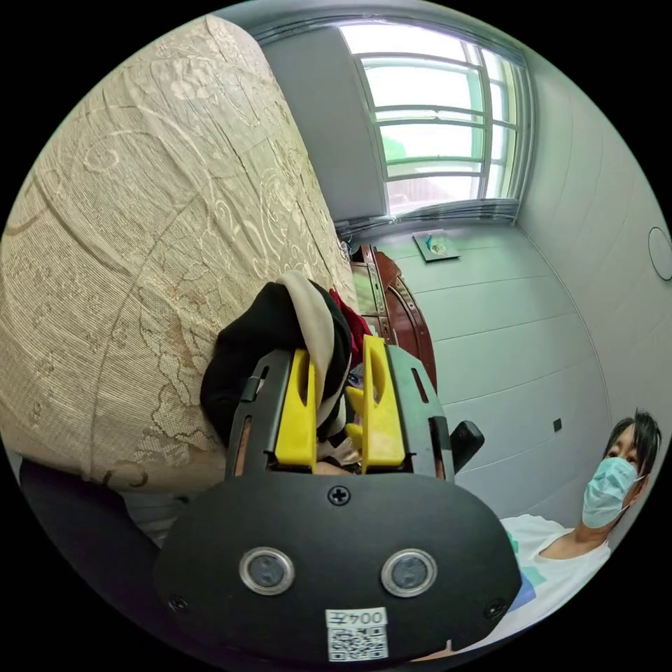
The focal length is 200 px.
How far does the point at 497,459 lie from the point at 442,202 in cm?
317.6

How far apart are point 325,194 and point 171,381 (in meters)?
2.65

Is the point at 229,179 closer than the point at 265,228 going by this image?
Yes

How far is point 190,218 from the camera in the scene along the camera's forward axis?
7.58 inches

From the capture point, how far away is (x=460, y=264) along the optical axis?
2132 millimetres

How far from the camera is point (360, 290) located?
1.91 meters

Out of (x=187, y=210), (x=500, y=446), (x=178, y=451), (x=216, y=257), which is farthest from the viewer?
(x=500, y=446)

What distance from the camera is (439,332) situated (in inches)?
71.18

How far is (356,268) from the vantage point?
6.844 feet

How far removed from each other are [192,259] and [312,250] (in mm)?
700

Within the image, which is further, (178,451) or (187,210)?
(187,210)

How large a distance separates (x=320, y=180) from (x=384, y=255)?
1242 mm

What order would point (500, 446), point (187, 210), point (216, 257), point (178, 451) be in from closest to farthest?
point (178, 451) → point (187, 210) → point (216, 257) → point (500, 446)

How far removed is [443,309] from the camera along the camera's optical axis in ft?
6.28

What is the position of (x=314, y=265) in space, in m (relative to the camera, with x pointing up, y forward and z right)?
(0.333, 0.831, -0.111)

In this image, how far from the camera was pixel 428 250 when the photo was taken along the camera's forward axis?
7.546 ft

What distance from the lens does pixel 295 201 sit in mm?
664

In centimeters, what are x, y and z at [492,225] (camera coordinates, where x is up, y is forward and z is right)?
(192.8, 232.7, 254.9)

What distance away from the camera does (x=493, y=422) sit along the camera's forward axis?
52.12 inches

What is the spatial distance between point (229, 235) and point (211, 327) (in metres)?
0.18

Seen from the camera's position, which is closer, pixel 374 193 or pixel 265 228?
pixel 265 228

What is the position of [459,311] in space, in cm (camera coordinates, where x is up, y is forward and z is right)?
(31.0, 186.0, 128.2)

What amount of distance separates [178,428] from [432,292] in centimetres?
232.8
